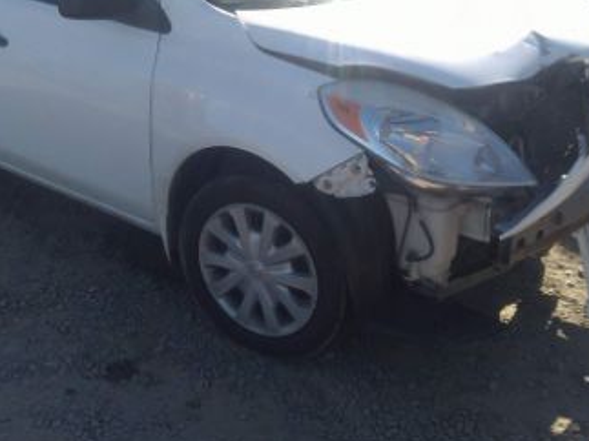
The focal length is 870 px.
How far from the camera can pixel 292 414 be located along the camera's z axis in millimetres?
3064

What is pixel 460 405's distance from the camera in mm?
3152

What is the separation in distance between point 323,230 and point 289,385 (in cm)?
64

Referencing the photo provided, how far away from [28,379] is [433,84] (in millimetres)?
1781

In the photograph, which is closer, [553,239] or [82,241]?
[553,239]

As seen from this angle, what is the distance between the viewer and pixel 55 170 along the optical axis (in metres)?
3.81

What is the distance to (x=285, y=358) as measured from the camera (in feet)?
10.8

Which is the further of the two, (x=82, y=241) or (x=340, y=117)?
(x=82, y=241)

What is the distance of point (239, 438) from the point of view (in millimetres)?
2946

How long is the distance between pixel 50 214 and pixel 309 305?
1929mm

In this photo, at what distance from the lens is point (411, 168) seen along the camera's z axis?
2.78 m

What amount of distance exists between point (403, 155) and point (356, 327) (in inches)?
25.7

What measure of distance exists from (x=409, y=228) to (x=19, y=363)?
155cm

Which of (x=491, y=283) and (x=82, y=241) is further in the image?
(x=82, y=241)

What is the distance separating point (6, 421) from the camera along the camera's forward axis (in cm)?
296

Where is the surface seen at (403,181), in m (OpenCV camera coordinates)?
(0.34, -0.13, 2.79)

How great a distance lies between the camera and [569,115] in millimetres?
3143

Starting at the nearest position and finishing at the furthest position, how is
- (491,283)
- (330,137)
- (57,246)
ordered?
1. (330,137)
2. (491,283)
3. (57,246)

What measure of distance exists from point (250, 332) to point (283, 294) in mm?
241

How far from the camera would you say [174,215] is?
3.40m

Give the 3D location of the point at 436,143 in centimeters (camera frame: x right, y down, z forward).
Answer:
(45, -25, 281)

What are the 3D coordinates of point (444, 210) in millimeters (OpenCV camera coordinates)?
(465, -35, 2820)

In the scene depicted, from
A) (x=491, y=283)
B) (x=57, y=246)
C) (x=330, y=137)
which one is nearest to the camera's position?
(x=330, y=137)
